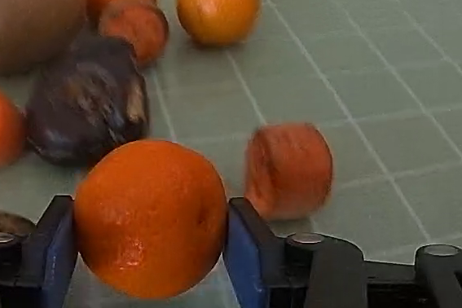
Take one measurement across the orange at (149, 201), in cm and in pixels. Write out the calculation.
Actual span ≈ 3.5 cm
Endpoints: (149, 140), (149, 297)
Span in pixels = 297 − 140 = 157 px
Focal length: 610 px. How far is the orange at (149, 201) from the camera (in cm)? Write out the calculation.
Depth = focal length × actual span ÷ span in pixels = 610 × 3.5 ÷ 157 = 13.6 cm
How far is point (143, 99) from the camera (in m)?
0.216
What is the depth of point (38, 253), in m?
0.106
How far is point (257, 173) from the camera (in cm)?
19.0
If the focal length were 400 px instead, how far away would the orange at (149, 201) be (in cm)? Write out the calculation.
Depth = focal length × actual span ÷ span in pixels = 400 × 3.5 ÷ 157 = 8.9 cm
